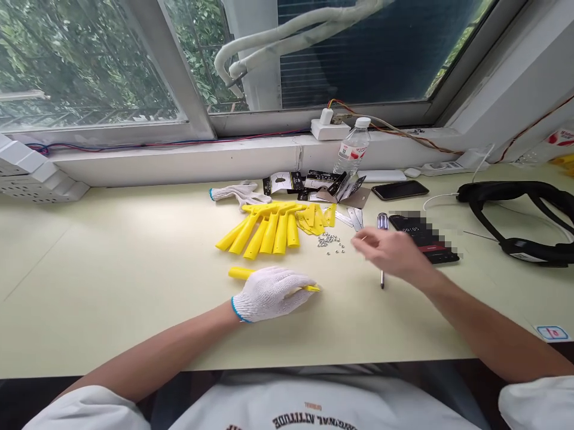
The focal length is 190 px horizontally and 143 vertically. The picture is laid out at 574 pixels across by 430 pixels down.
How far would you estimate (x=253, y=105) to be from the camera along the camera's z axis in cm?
67.6

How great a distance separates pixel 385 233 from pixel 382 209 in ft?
0.770

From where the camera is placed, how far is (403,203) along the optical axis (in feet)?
1.780

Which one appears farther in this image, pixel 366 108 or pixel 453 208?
pixel 366 108

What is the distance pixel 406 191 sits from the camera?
0.881 m

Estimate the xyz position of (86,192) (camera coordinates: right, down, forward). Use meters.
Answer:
(-0.677, -0.103, 0.608)

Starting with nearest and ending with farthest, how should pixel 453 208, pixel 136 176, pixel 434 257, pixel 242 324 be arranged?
1. pixel 242 324
2. pixel 434 257
3. pixel 453 208
4. pixel 136 176

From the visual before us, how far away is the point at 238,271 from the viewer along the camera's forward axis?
1.267ft

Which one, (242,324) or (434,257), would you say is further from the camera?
(434,257)

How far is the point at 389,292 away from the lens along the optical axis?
0.382 meters

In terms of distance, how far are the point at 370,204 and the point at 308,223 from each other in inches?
7.68

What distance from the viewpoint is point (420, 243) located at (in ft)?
1.455

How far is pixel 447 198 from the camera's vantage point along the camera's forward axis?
0.551 meters

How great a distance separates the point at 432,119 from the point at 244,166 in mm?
612

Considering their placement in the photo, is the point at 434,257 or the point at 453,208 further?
the point at 453,208

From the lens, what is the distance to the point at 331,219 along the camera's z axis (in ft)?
1.654

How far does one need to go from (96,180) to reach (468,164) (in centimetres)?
116.9

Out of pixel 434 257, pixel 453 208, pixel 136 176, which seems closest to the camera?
pixel 434 257

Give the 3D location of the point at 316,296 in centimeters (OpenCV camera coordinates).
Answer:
(5.7, 21.1, 37.4)

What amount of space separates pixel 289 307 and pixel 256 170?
0.491m

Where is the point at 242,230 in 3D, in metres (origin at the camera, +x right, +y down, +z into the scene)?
(-0.108, 0.049, 0.458)

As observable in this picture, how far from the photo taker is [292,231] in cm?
45.6

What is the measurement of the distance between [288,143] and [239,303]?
53.0 cm
